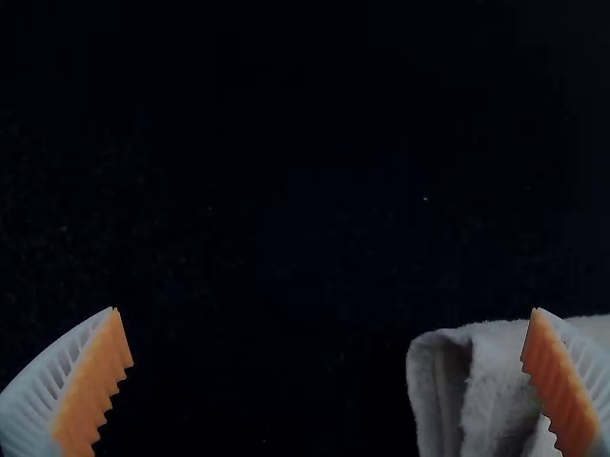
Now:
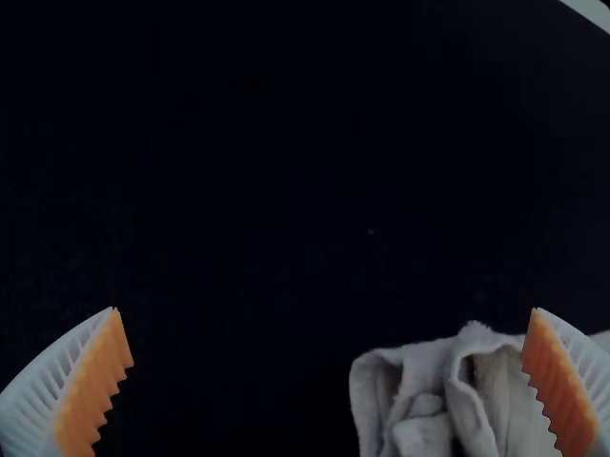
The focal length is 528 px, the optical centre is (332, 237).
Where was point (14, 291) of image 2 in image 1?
[31, 270]
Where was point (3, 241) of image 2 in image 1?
[17, 213]
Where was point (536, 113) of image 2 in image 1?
[578, 78]
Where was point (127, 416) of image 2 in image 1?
[163, 410]
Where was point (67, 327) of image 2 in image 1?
[92, 309]
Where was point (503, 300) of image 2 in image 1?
[556, 272]
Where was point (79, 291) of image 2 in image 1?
[106, 268]
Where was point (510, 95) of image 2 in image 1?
[553, 58]
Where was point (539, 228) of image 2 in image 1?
[587, 196]
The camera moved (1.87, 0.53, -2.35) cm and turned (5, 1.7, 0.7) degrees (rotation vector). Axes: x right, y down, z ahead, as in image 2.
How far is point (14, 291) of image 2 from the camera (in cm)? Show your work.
Same point in image 1: (31, 270)
Lens distortion: too large to triangulate
Estimated depth ≈ 19.1 cm
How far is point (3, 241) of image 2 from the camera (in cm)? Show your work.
Same point in image 1: (17, 213)
Lens distortion: too large to triangulate
Estimated depth ≈ 19.8 cm
